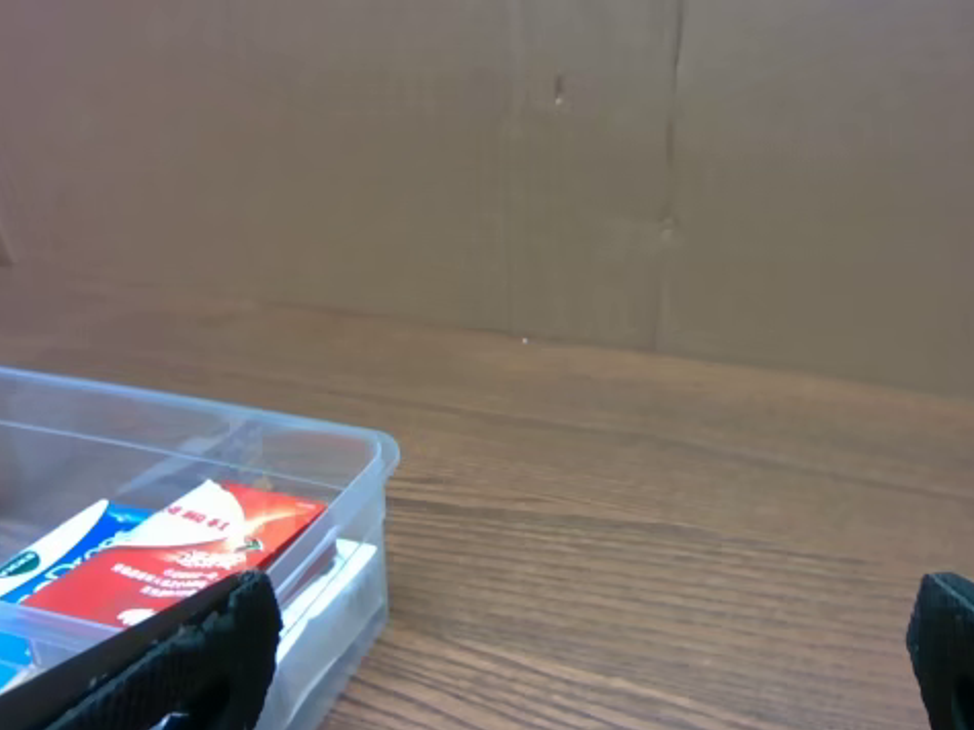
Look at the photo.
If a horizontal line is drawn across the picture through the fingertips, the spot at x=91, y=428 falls above it.
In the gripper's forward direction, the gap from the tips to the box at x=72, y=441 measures 24.4 centimeters.
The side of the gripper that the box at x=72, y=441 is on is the left.
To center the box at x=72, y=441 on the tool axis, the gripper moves 28.9 centimeters left and 12.1 centimeters down.
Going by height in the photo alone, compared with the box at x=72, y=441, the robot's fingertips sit lower.
